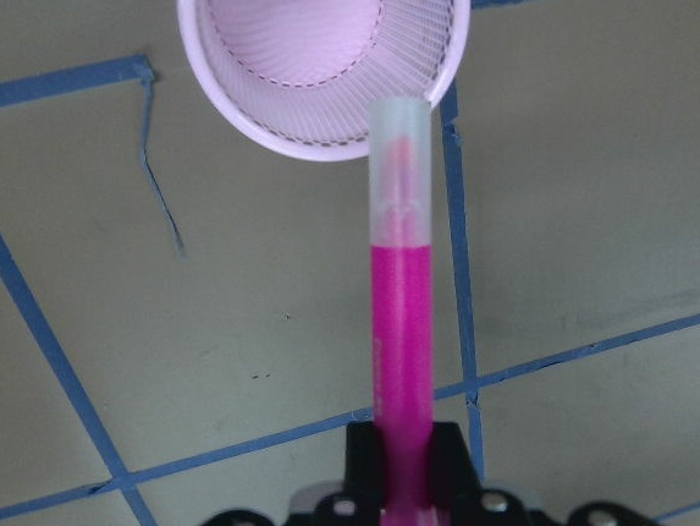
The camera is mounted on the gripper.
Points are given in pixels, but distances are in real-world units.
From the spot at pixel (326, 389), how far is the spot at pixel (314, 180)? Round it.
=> ~15 centimeters
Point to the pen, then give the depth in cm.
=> (401, 313), 14 centimeters
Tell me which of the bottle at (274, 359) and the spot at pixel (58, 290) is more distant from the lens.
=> Not in view
